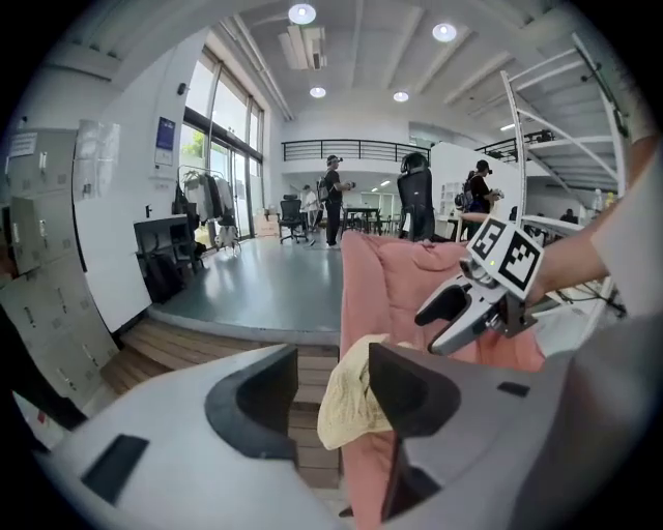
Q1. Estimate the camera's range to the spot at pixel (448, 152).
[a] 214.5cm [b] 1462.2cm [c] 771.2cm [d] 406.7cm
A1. d

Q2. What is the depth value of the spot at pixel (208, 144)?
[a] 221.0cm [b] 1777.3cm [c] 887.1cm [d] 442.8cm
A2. a

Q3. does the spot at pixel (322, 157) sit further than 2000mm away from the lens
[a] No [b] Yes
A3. b

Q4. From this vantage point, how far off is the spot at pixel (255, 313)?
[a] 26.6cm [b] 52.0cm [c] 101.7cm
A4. c

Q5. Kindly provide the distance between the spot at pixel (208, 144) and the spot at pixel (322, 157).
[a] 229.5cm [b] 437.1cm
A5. b

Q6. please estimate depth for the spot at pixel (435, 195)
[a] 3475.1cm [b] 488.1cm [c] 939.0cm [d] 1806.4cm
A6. b

